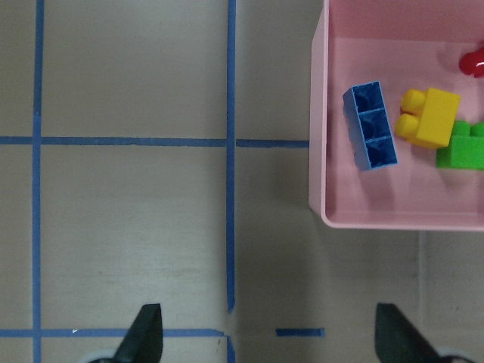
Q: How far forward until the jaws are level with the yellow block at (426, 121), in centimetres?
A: 25.9 cm
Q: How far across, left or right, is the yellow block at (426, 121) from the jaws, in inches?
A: 7.7 in right
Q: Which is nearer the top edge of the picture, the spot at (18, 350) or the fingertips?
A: the fingertips
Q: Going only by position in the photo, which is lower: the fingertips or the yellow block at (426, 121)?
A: the fingertips
